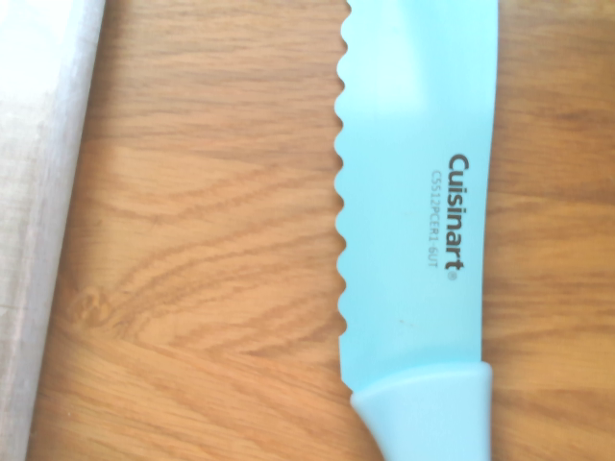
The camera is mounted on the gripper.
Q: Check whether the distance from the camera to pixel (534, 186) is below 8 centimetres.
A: Nope.
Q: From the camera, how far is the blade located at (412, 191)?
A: 13.9 centimetres.
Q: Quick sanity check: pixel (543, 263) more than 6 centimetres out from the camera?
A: Yep.
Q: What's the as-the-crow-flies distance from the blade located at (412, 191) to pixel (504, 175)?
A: 2.8 centimetres.
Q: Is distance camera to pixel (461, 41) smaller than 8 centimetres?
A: Nope.
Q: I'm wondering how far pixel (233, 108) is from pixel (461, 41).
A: 5.9 centimetres.
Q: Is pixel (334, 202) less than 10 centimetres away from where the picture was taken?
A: Nope.
